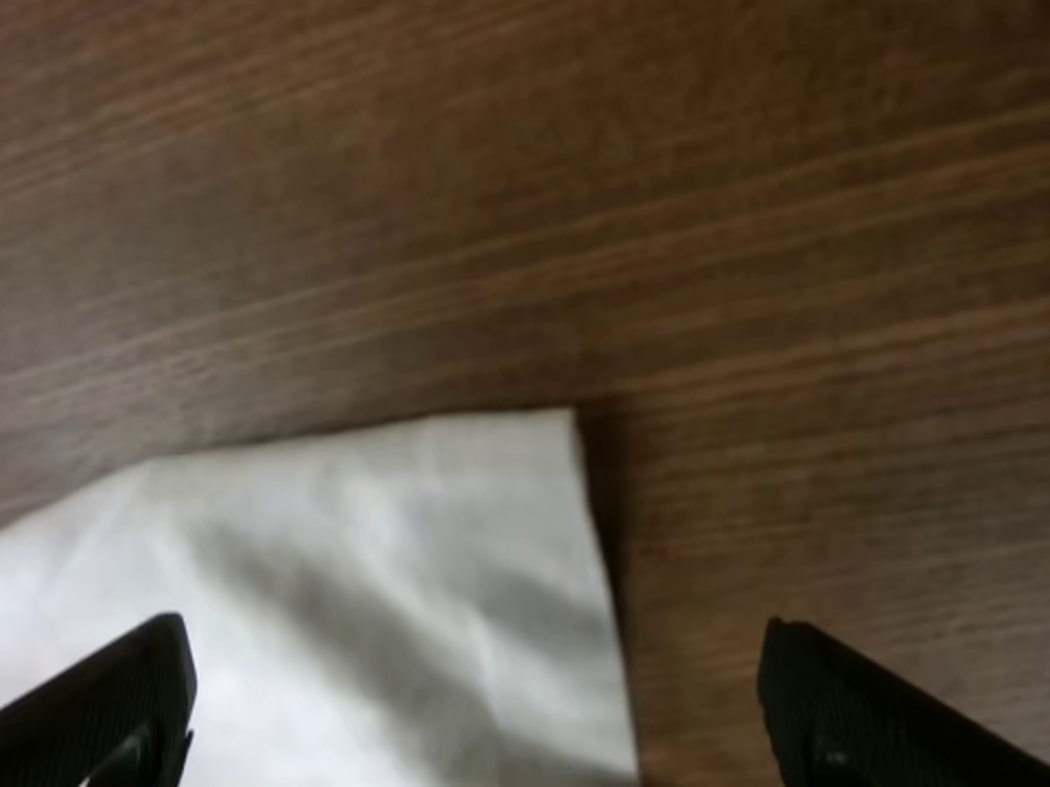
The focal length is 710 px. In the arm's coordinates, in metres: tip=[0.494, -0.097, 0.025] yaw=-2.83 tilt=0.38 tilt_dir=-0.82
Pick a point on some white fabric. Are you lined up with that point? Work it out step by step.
White fabric: pixel (370, 558)
Where the gripper would land: (522, 573)
Offset right in the image ≈ -0.029 m
Offset up in the image ≈ 0.000 m
Image right, in the arm's axes = (cos(yaw), sin(yaw)) = (cos(-2.83), sin(-2.83)) = (-0.952, -0.307)
Image up, in the arm's axes = (-sin(yaw), cos(yaw)) = (0.307, -0.952)
Move = offset right × image right + offset up × image up = -0.029 × (-0.952, -0.307) + 0.000 × (0.307, -0.952) = (0.028, 0.009) m
Target = tip + move = (0.494, -0.097) + (0.028, 0.009) = (0.522, -0.088) m
Length of the move = √(0.028² + 0.009²) = 0.029 m
Lined up (within 0.02 m)? 0.029 ≥ 0.02, so no
